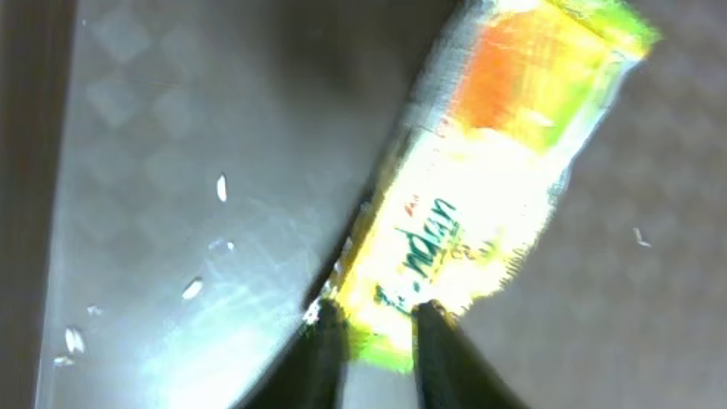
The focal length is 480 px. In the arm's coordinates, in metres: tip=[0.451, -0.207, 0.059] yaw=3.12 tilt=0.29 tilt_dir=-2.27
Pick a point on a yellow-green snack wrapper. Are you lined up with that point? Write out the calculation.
Yellow-green snack wrapper: pixel (543, 41)
Where the gripper would land: (334, 219)
Error right in the image ≈ 0.052 m
Error up in the image ≈ 0.055 m
Image right, in the arm's axes = (cos(yaw), sin(yaw)) = (cos(3.12), sin(3.12)) = (-1.000, 0.022)
Image up, in the arm's axes = (-sin(yaw), cos(yaw)) = (-0.022, -1.000)
Move = error right × image right + error up × image up = 0.052 × (-1.000, 0.022) + 0.055 × (-0.022, -1.000) = (-0.053, -0.054) m
New position = tip + move = (0.451, -0.207) + (-0.053, -0.054) = (0.398, -0.261) m
Length of the move = √((-0.053)² + (-0.054)²) = 0.076 m
Lined up (within 0.02 m)? 0.076 ≥ 0.02, so no
